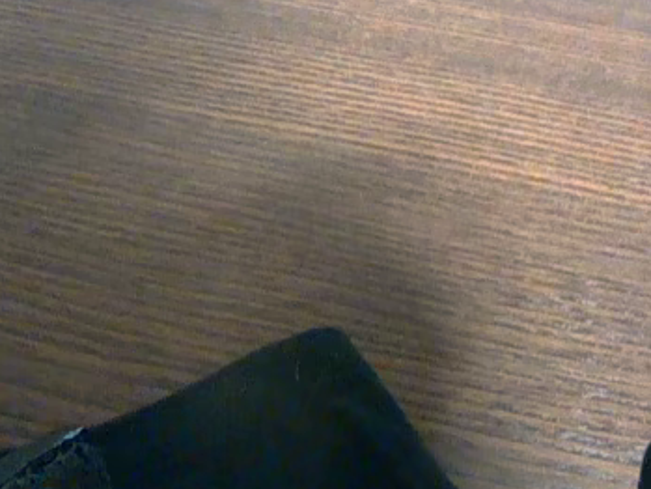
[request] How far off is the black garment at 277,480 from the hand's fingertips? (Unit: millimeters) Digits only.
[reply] 46
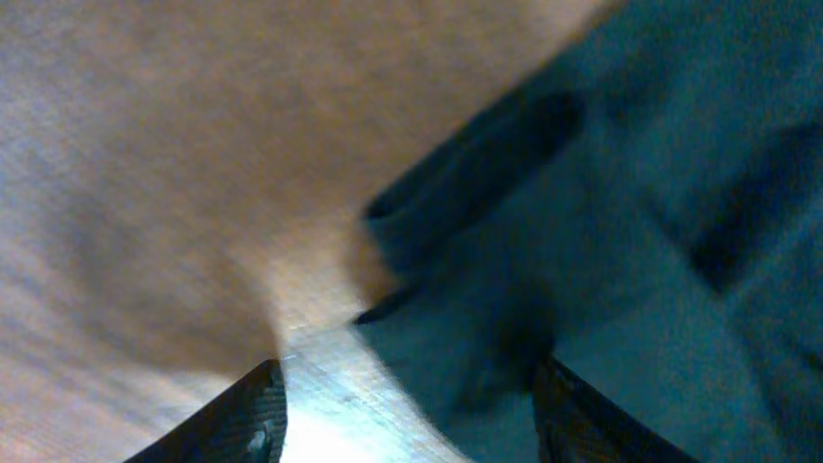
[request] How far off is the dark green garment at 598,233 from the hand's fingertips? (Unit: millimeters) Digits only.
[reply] 59
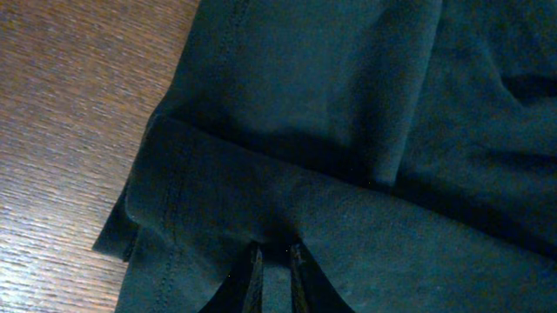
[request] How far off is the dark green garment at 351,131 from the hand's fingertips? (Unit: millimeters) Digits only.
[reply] 55
